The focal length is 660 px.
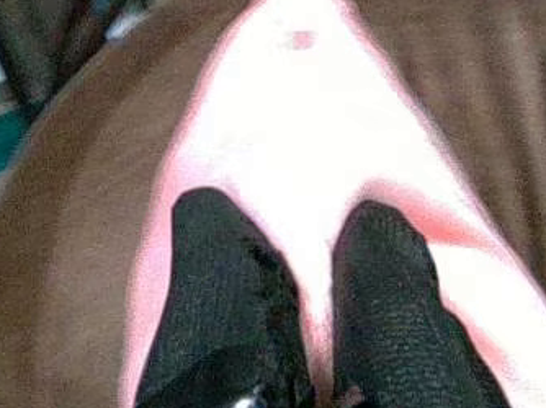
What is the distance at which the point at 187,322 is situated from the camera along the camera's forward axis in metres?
0.066

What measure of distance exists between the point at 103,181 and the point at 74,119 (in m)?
0.062

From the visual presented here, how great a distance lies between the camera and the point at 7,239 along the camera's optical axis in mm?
432

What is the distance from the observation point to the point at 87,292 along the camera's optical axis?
1.353 ft

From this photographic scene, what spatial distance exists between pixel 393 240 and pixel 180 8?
46.8cm

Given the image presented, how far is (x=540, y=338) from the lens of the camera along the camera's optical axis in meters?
0.099

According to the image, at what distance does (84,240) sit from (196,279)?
0.370 meters

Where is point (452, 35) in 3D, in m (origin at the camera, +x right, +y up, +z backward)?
(0.132, 0.125, -0.488)

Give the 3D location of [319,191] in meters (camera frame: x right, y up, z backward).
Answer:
(0.006, 0.002, -0.091)

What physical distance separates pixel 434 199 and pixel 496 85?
1.349 ft

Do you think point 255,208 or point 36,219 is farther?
point 36,219

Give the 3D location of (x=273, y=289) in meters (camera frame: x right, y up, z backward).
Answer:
(0.000, -0.009, -0.069)

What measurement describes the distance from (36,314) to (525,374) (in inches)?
14.11

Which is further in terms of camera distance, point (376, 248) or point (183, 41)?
point (183, 41)

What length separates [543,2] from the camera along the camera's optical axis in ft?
1.583

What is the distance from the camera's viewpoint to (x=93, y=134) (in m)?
0.455

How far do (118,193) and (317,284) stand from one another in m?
0.379

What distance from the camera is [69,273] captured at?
0.413 metres

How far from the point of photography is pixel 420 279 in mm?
73

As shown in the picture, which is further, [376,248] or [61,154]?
[61,154]

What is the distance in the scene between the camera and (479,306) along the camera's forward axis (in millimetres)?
100
